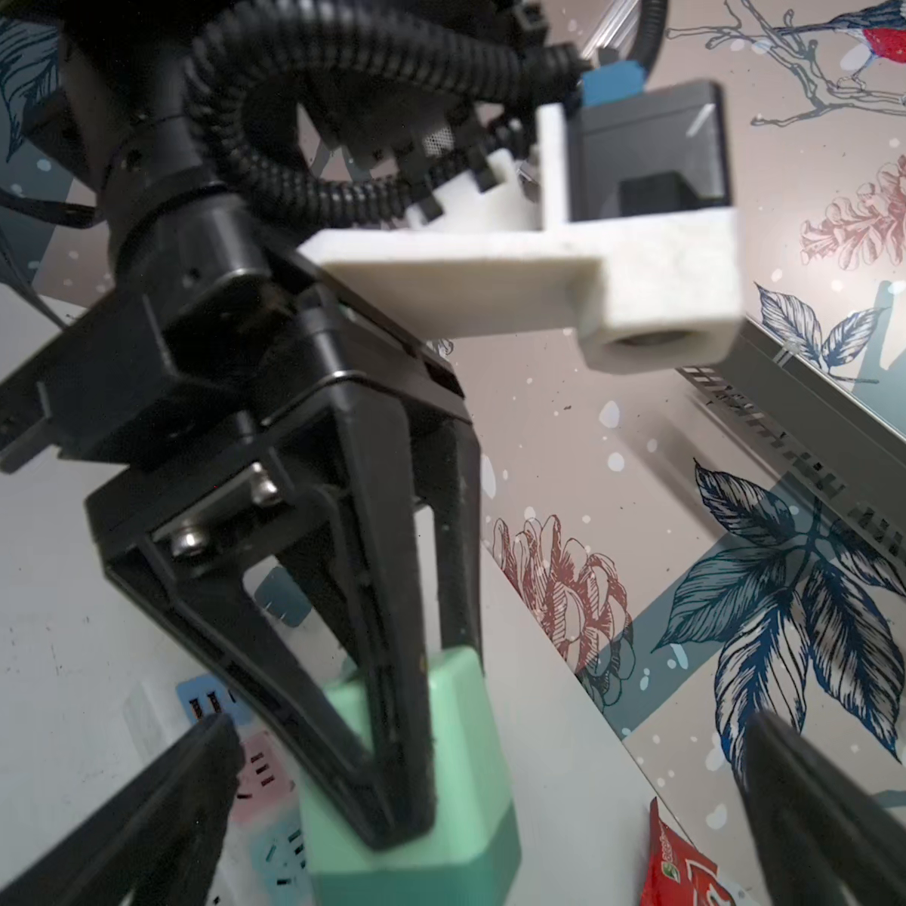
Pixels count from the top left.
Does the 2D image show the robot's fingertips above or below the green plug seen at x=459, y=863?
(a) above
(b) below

(a)

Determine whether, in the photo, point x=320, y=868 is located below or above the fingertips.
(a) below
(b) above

(a)

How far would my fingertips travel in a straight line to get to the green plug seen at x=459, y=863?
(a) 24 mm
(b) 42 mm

(a)

